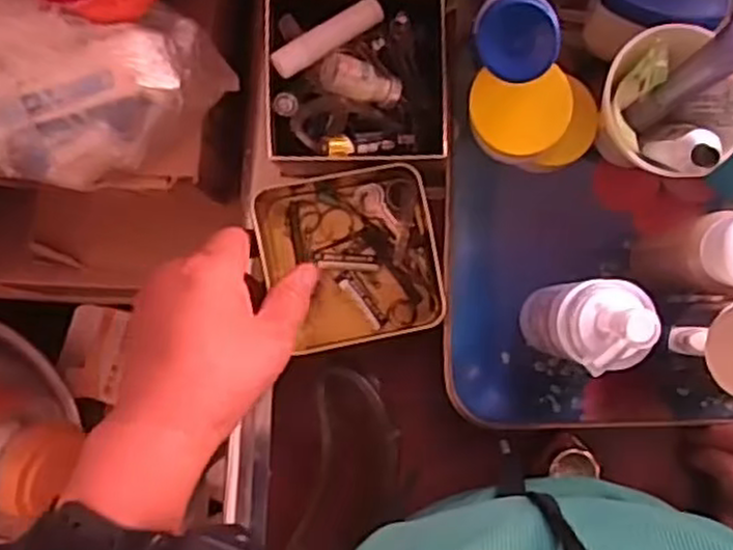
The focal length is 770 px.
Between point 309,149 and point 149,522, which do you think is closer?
point 149,522

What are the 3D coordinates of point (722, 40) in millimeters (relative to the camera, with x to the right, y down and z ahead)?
(184, -122, 376)

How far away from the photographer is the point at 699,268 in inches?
14.64

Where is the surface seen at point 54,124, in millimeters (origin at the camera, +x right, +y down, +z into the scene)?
(-154, -76, 418)

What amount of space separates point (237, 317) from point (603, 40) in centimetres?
26.2

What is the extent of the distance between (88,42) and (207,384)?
0.180 meters

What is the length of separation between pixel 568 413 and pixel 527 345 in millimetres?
51

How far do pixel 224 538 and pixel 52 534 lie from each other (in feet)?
0.224

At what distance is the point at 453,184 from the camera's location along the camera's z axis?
47.0 cm

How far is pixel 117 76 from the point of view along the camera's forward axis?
40.7 cm

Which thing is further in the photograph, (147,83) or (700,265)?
(147,83)

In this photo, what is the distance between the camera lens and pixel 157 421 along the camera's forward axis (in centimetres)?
36.4

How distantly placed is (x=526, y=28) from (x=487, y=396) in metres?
0.234

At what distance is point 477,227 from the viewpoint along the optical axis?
0.481m

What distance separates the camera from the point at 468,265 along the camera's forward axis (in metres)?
0.482

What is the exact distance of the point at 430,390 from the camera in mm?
471

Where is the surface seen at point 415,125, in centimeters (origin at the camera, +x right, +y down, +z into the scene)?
(3.1, -9.1, 46.7)

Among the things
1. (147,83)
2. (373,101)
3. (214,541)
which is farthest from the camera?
(373,101)

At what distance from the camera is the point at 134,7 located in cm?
42.1

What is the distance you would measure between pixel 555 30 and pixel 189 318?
21.2 cm

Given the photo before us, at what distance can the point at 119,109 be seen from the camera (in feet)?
1.364

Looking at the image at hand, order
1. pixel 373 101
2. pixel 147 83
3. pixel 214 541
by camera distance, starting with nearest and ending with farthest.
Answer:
pixel 214 541 → pixel 147 83 → pixel 373 101

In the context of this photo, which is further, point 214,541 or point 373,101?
point 373,101
